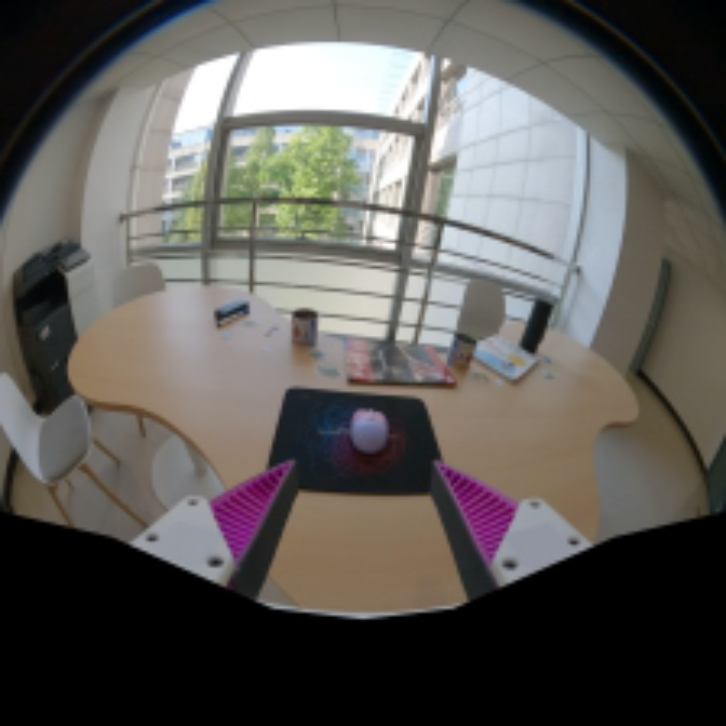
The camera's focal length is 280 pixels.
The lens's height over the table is 37.5 cm.
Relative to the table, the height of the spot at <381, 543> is 0.0 cm.
